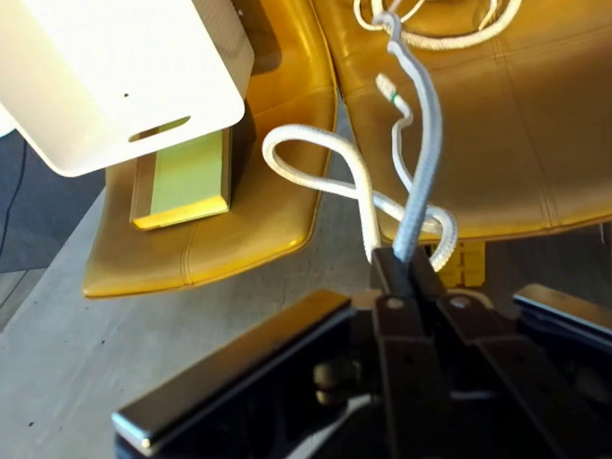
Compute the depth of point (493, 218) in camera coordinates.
52.3 cm

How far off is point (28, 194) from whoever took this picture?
187.9 cm

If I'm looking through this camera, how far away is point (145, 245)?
67.7 cm

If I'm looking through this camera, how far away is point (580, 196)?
50.2 cm

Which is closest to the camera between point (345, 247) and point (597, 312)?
point (597, 312)

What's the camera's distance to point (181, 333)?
78.2 cm

